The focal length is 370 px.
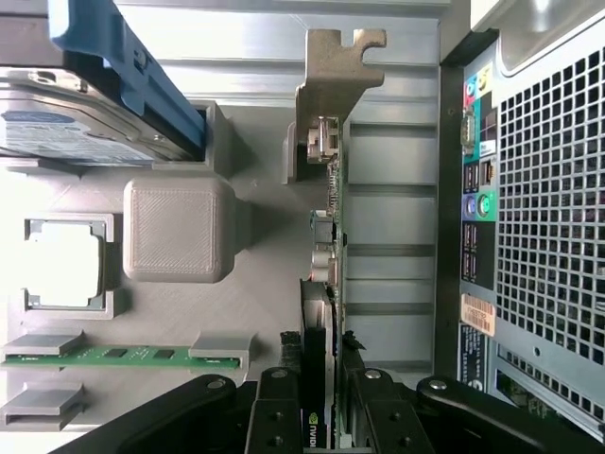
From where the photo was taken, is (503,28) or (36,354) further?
(36,354)

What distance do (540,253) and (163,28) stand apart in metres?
0.255

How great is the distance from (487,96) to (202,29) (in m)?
0.181

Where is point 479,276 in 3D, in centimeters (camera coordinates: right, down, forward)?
(10.1, 2.6, 21.1)

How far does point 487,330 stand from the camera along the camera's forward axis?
0.662 feet

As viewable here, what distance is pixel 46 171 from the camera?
0.220 metres

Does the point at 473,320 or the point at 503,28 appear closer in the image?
the point at 503,28

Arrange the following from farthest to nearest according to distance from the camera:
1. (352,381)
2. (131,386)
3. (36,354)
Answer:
(131,386) → (36,354) → (352,381)

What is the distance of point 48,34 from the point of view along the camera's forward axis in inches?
3.46

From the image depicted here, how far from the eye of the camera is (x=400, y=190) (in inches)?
9.79

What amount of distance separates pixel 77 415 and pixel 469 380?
0.254 metres

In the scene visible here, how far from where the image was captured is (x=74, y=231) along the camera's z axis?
0.729 feet

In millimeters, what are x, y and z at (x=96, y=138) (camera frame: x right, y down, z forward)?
(-85, -39, 154)

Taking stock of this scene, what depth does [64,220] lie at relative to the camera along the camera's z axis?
0.739ft

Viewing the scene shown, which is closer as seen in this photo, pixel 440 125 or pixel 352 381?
pixel 352 381

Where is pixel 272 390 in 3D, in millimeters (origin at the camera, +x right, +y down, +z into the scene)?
(-8, 42, 97)

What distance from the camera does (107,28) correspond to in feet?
0.295

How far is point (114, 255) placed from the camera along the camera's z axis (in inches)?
9.17

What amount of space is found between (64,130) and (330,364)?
133 mm

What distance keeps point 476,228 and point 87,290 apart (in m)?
0.233

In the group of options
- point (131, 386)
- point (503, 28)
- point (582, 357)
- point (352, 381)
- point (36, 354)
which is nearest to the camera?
point (352, 381)

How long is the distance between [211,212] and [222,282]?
14.8 cm

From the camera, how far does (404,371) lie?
251 mm
